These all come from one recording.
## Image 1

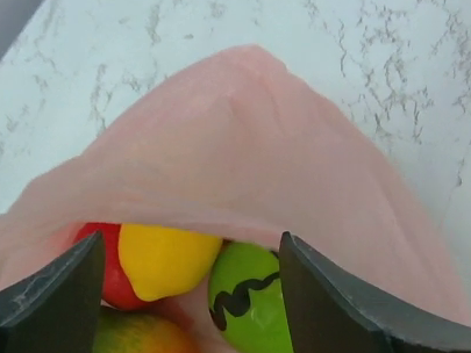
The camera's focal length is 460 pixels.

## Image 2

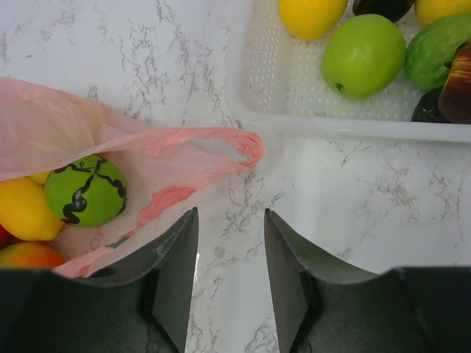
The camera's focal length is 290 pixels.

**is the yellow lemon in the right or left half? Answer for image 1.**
left

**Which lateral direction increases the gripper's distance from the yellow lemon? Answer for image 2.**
left

